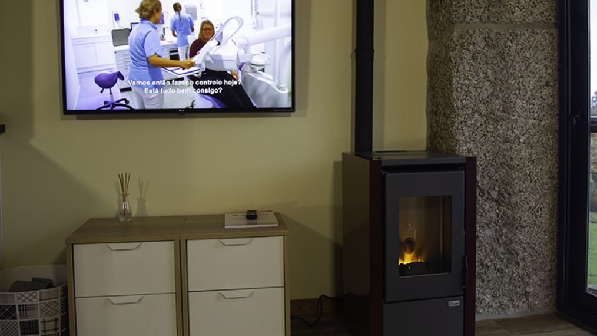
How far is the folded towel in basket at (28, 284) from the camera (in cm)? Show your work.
Opposite edges: (9, 287), (53, 282)
True span ≈ 19.8 cm
Span in the image = √((53 − 9)² + (287 − 282)²) = 44 px
Focal length ≈ 560 px
Distance = focal length × true span ÷ span in the image = 560 × 19.8 ÷ 44 = 252.0 cm
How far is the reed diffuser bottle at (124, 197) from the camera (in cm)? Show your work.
Opposite edges: (124, 172), (124, 221)
True span ≈ 23.4 cm
Span in the image = 221 − 172 = 49 px
Distance = focal length × true span ÷ span in the image = 560 × 23.4 ÷ 49 = 267.4 cm
